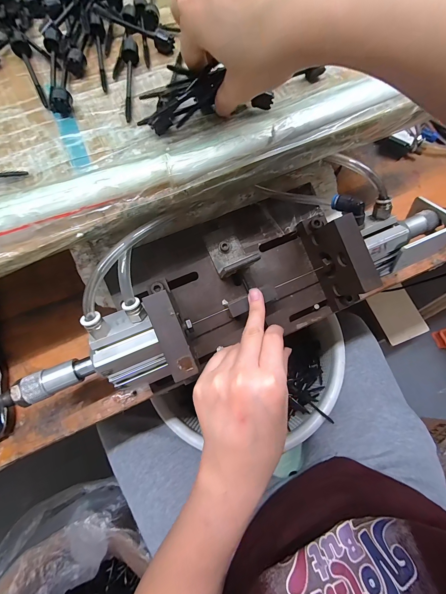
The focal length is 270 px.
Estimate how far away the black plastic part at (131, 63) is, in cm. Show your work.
Endpoints: (125, 36), (131, 120)
True size ≈ 7.6 cm
Size in the image = sqrt((131 - 125)^2 + (120 - 36)^2) = 84 px
Distance = focal length * true size / size in the image = 270 * 7.6 / 84 = 24.4 cm
